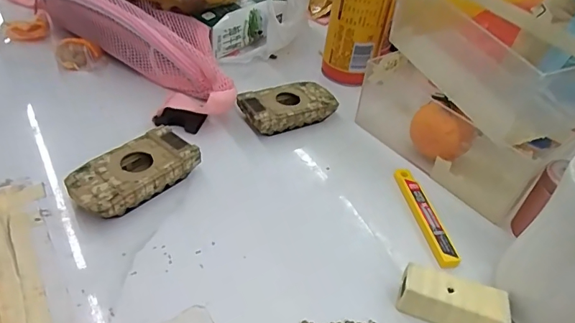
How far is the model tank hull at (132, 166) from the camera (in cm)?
35.5
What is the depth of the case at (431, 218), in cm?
36.9
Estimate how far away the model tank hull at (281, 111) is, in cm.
45.0
